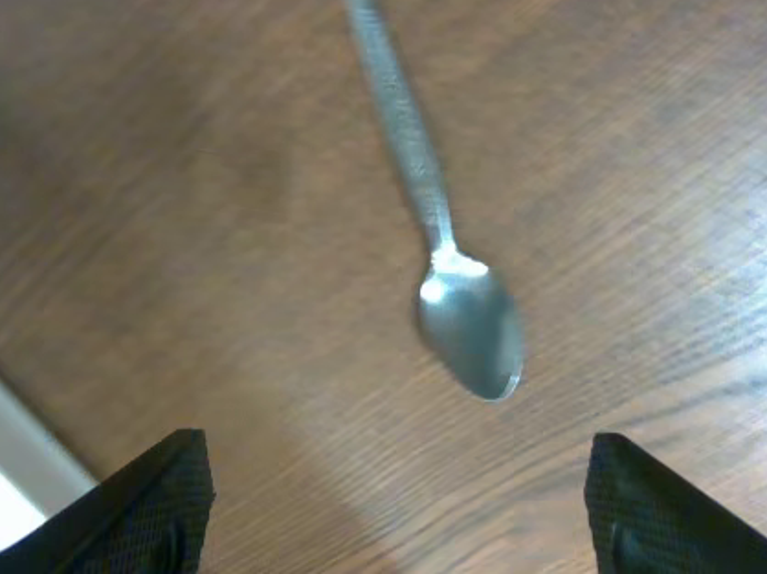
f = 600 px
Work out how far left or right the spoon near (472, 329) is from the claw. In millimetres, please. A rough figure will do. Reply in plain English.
It comes to 26 mm right.
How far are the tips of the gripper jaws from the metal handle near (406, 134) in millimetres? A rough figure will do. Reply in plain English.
Estimated at 108 mm.
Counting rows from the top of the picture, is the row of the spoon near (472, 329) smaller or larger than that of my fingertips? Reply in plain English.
The row number is smaller for the spoon near (472, 329).
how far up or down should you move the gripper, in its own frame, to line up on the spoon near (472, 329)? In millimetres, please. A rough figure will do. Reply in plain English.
The TCP, moving up or down in the end effector's frame to center on the spoon near (472, 329), needs to go 35 mm down.
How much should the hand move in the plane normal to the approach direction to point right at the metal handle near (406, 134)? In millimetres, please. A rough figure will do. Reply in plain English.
It's 4 mm right and 26 mm up in the gripper's frame.
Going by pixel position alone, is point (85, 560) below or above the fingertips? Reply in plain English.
In the photo, point (85, 560) is below the fingertips.
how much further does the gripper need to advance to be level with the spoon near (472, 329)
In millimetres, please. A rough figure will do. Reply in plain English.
92 mm from the fingertips.
